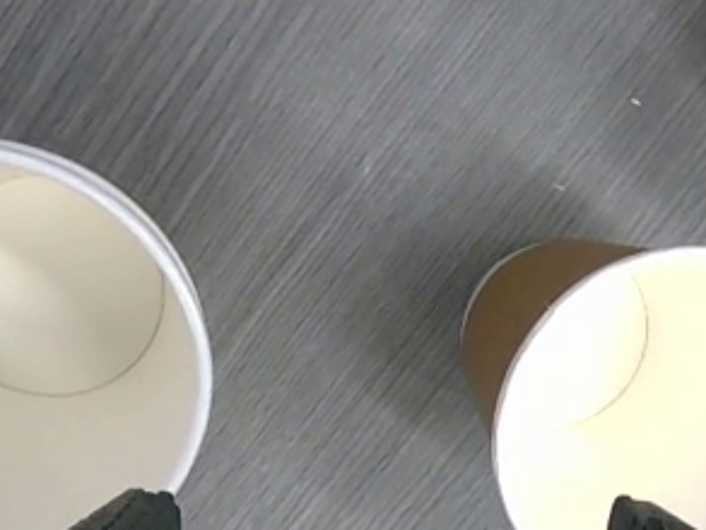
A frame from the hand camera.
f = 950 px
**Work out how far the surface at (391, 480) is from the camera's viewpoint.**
about 0.309 m

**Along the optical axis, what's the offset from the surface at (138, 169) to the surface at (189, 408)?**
about -0.092 m

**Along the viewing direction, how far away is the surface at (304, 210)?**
about 0.290 m

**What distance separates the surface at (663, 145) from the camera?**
about 0.299 m

